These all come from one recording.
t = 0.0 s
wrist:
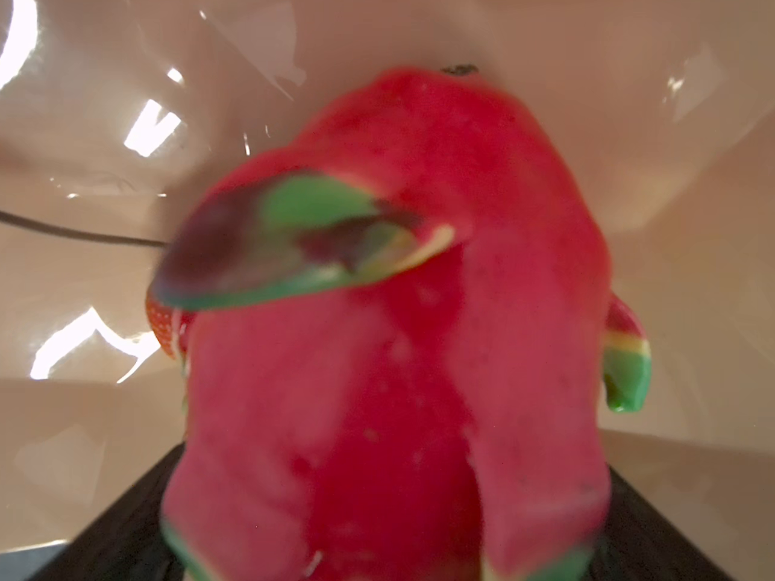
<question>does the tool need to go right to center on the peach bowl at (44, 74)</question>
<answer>No</answer>
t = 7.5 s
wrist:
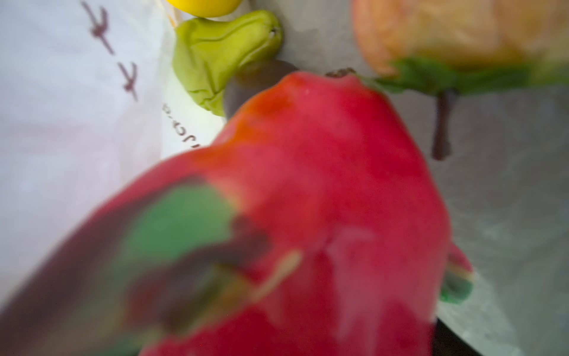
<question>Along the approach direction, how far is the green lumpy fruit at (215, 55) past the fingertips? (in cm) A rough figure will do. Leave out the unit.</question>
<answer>9</answer>
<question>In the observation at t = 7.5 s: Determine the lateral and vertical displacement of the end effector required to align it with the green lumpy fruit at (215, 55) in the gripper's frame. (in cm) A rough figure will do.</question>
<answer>4 left, 9 up</answer>
